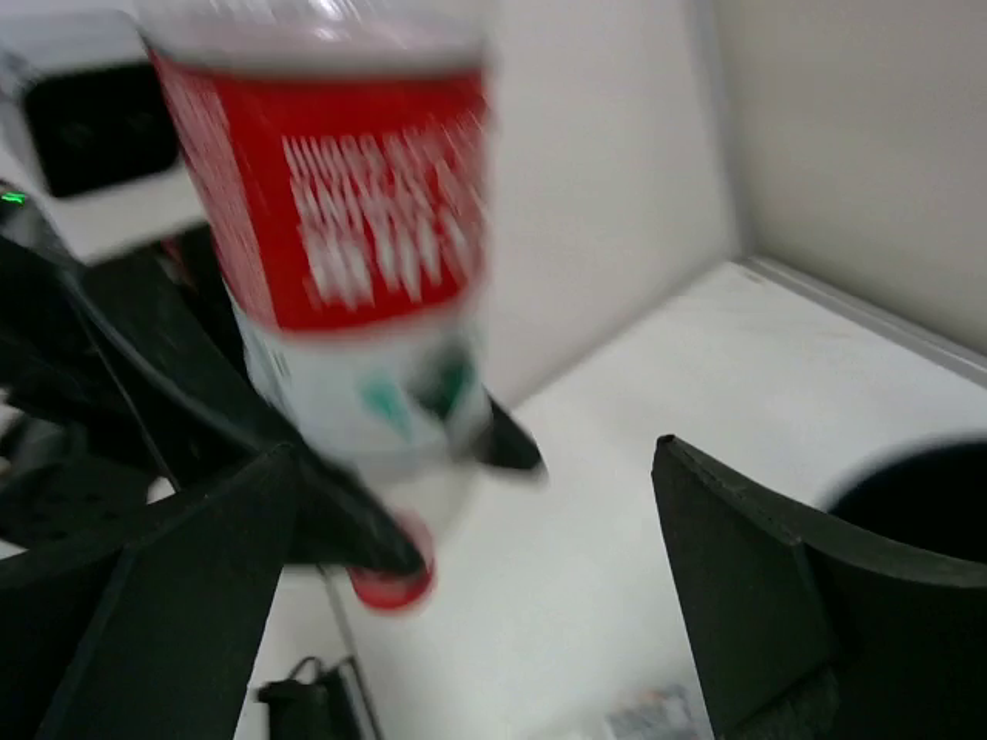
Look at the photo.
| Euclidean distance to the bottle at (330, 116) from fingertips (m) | 0.081 |
